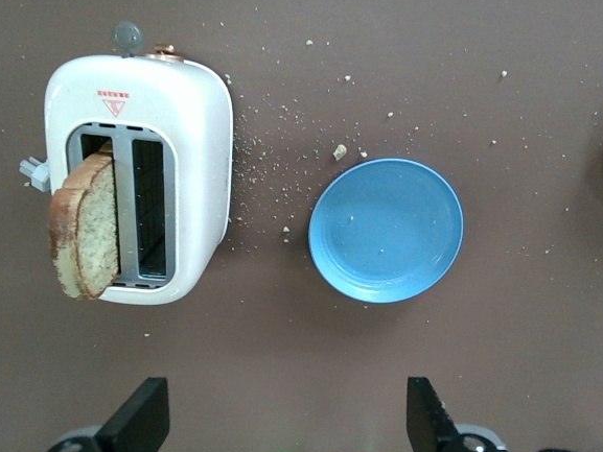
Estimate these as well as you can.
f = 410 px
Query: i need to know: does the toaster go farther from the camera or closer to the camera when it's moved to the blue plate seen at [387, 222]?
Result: farther
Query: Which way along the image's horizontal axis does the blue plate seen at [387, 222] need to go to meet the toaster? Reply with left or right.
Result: left
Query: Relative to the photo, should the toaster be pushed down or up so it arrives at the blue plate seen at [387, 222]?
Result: down
